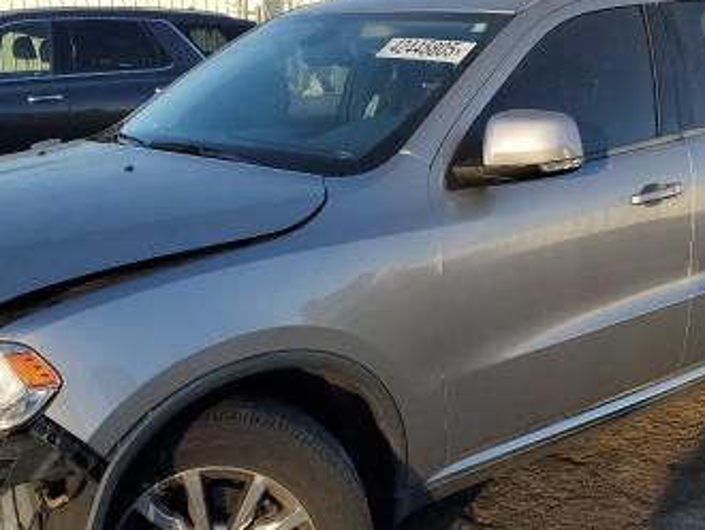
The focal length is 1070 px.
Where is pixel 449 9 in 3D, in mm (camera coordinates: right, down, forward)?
(329, -860, 3656)

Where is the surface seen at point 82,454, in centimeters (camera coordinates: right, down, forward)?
(-59, 42, 233)

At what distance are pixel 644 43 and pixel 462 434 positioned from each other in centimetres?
158

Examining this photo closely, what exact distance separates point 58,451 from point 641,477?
100 inches

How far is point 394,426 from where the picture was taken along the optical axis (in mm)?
2935

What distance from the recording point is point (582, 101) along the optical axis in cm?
351

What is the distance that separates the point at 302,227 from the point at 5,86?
652 cm

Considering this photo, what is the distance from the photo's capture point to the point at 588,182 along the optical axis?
133 inches

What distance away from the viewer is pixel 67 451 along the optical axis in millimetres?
2308

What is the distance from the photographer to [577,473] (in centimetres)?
413

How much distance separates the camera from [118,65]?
9.07 m

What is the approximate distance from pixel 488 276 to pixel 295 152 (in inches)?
27.3

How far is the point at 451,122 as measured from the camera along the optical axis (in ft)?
10.3

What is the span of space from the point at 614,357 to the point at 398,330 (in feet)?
3.26

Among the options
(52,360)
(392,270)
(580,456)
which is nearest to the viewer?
(52,360)

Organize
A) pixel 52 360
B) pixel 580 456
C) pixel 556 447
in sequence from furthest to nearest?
pixel 580 456
pixel 556 447
pixel 52 360

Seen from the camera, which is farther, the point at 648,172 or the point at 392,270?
the point at 648,172

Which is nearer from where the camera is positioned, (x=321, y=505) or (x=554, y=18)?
(x=321, y=505)

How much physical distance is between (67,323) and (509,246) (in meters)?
1.35

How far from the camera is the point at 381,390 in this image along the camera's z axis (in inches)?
113

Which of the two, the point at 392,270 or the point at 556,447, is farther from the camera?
the point at 556,447

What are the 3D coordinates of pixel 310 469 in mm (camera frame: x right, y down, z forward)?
(-106, 520, 2692)

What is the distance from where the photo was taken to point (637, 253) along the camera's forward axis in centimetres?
352
